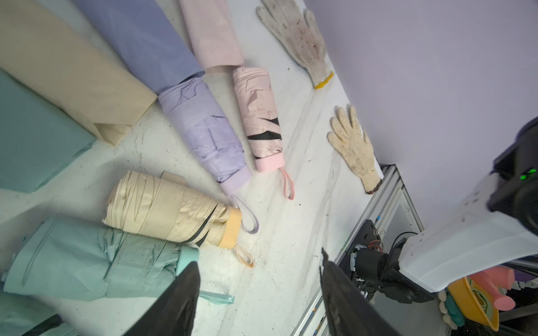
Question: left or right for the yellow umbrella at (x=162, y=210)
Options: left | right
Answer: left

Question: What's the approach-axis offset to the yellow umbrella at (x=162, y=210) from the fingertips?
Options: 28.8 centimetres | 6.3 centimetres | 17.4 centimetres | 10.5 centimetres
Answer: 10.5 centimetres

